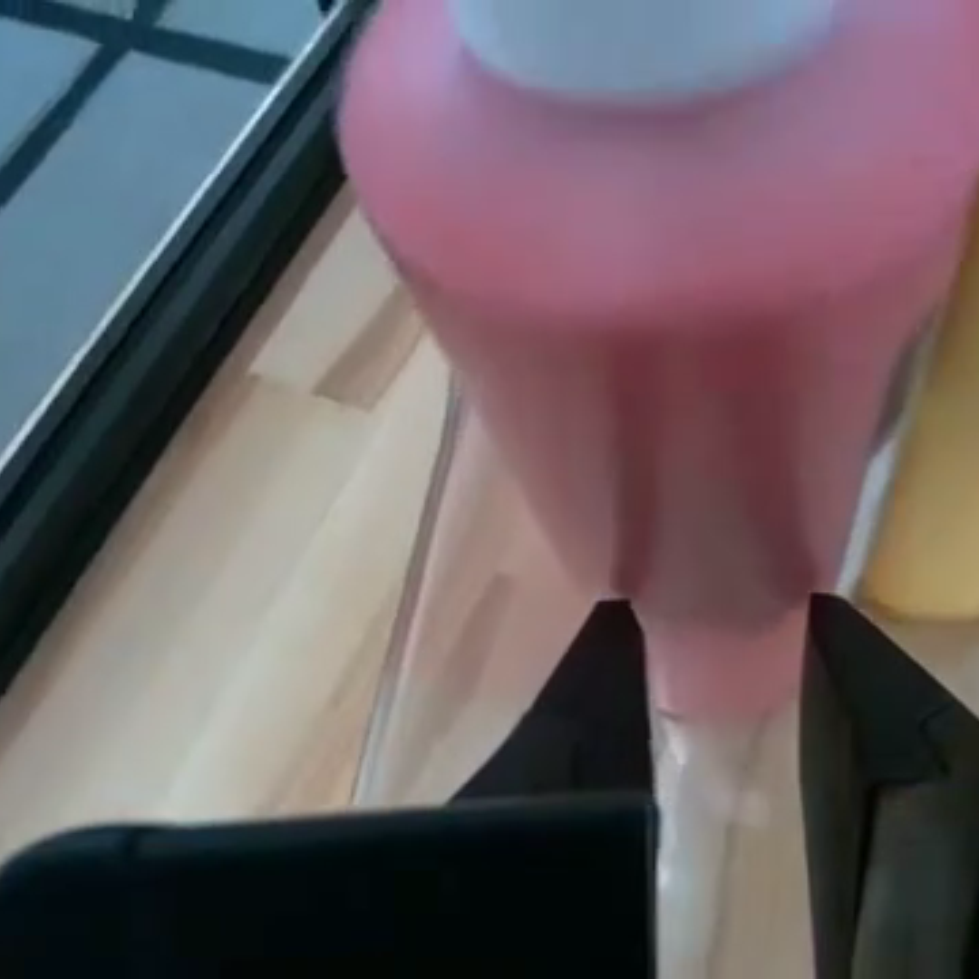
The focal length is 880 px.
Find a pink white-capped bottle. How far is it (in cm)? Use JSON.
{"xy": [662, 175], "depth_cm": 5.6}
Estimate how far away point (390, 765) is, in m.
0.185
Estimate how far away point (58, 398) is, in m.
0.216
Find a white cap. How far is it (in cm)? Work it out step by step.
Position in the image: (586, 50)
Endpoints: (471, 51), (803, 51)
Size in pixels = 803 - 471 = 332 px
Physical size ~ 2.1 cm
Depth = focal length * physical size / size in pixels = 880 * 2.1 / 332 = 5.6 cm
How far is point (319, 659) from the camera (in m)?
0.197
